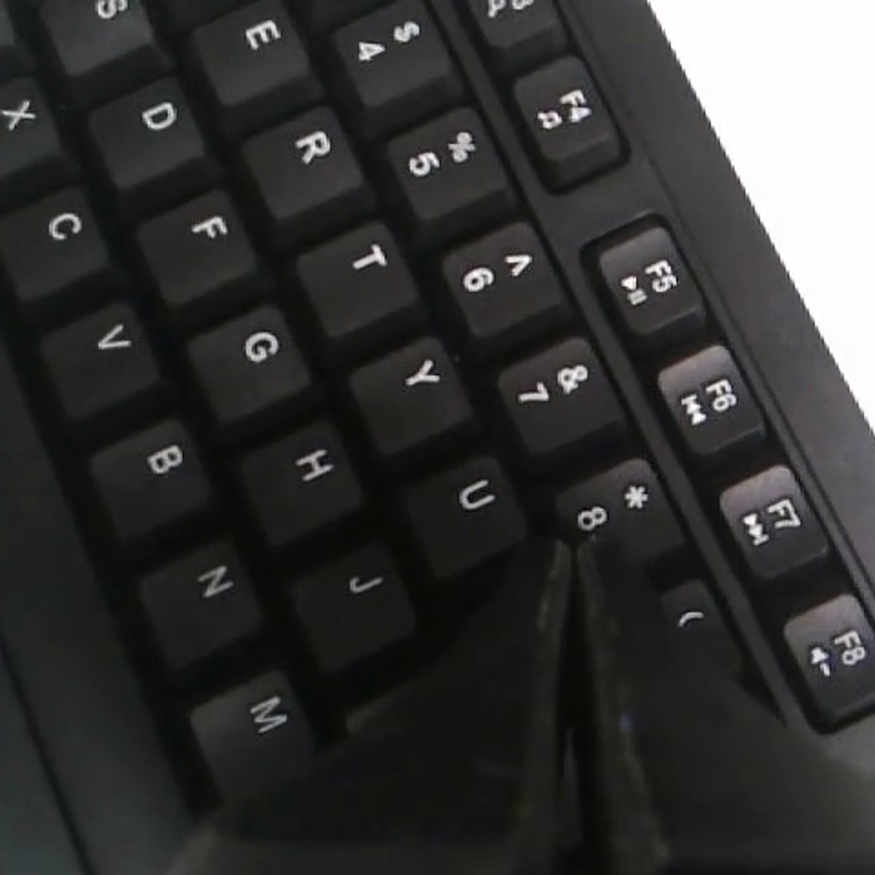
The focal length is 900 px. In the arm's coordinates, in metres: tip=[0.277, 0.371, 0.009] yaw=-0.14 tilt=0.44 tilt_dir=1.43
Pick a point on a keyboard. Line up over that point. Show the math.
Keyboard: pixel (358, 292)
Spot straight below the gripper: (571, 647)
Gap right in the image ≈ -0.031 m
Gap up in the image ≈ 0.049 m
Image right, in the arm's axes = (cos(yaw), sin(yaw)) = (cos(-0.14), sin(-0.14)) = (0.990, -0.140)
Image up, in the arm's axes = (-sin(yaw), cos(yaw)) = (0.140, 0.990)
Move = gap right × image right + gap up × image up = -0.031 × (0.990, -0.140) + 0.049 × (0.140, 0.990) = (-0.024, 0.053) m
New position = tip + move = (0.277, 0.371) + (-0.024, 0.053) = (0.253, 0.424) m
Length of the move = √((-0.024)² + 0.053²) = 0.058 m
Lined up before moving (within 0.02 m)? 0.058 ≥ 0.02, so no
